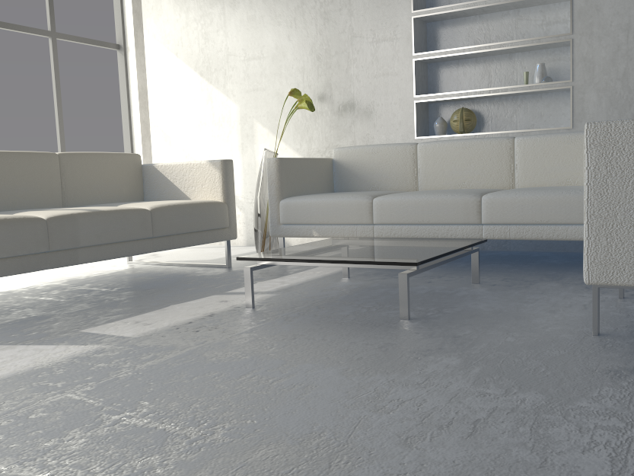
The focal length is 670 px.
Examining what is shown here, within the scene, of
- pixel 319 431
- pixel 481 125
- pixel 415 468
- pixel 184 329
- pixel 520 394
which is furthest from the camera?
pixel 481 125

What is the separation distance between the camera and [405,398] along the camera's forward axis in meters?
1.43

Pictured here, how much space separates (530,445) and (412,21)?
3.40 m

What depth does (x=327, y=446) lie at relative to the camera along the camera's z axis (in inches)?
47.0

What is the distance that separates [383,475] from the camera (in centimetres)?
107

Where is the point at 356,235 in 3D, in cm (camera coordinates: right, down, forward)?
(21, -1, 351)

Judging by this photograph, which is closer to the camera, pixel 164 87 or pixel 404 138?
pixel 404 138

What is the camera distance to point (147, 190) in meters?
3.96

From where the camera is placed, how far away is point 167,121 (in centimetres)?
519

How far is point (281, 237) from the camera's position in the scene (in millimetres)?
3766

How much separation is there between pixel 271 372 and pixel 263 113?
3.30 metres

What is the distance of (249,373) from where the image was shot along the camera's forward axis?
5.49ft

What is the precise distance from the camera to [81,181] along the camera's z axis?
3583mm

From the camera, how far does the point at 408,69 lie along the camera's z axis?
4.15m

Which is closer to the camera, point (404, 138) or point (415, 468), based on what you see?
point (415, 468)

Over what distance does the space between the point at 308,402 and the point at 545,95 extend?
310 centimetres

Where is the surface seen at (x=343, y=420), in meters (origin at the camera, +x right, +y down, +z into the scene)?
(0.05, 0.36, 1.32)

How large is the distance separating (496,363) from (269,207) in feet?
7.50

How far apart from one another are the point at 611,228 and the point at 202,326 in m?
1.29

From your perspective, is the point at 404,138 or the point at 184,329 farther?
the point at 404,138

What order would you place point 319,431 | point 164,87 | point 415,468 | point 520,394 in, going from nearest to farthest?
point 415,468, point 319,431, point 520,394, point 164,87

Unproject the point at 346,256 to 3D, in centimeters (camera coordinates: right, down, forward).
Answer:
(11, 7, 242)

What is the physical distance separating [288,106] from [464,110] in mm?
1224
